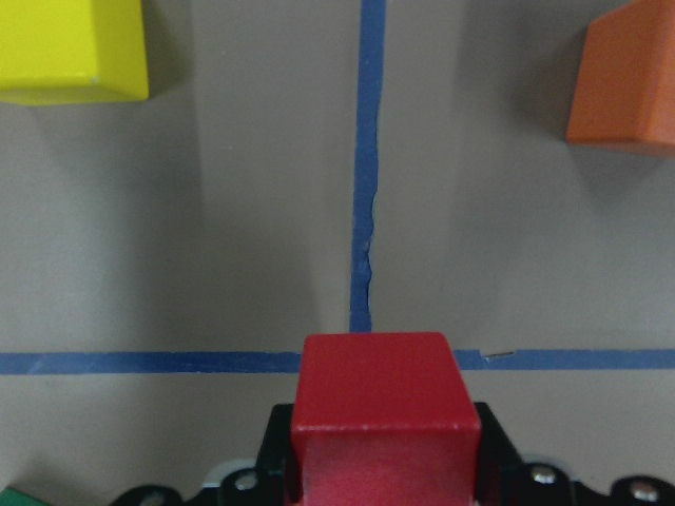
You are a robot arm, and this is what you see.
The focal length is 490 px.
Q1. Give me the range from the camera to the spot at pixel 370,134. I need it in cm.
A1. Approx. 19.9 cm.

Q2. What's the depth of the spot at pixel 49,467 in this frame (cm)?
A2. Approx. 21.9 cm.

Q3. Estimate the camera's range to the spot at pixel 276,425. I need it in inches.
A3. Approx. 5.5 in.

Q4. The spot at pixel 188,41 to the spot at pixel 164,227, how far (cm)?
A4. Approx. 7.3 cm.

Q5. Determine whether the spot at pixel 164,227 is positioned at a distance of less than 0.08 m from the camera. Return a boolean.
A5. False

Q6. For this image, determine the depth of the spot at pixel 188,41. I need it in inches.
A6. Approx. 7.4 in.

